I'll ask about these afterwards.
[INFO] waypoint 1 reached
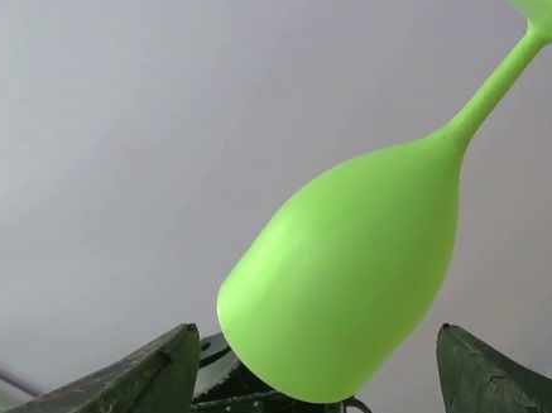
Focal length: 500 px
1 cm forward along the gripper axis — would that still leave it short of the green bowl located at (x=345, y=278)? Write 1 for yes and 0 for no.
1

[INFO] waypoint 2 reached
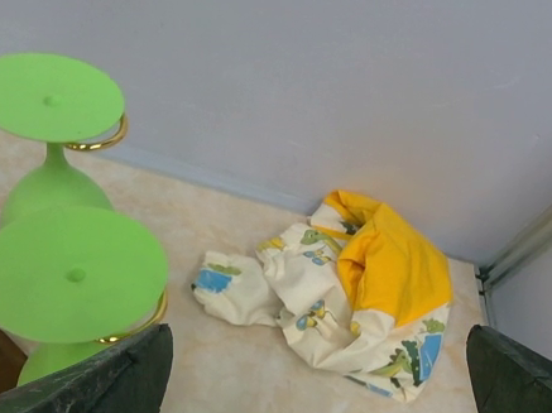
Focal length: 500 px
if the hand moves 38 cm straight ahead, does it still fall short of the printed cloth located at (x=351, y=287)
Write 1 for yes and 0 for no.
0

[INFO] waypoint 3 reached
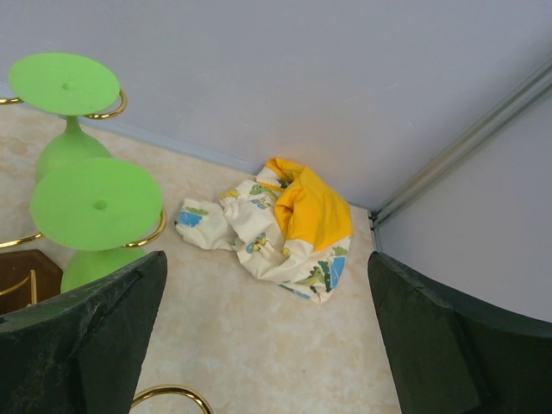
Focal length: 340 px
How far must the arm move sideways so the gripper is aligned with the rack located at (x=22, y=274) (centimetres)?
Left: 29.1 cm.

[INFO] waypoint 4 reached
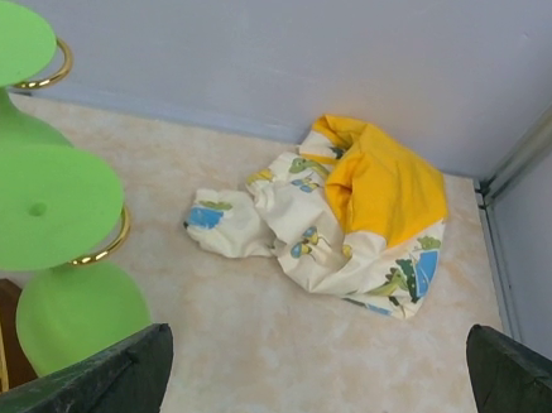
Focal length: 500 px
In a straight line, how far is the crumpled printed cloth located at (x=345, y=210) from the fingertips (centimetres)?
39.3 cm.

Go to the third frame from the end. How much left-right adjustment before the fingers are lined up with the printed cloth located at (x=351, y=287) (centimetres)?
Right: 2.6 cm.

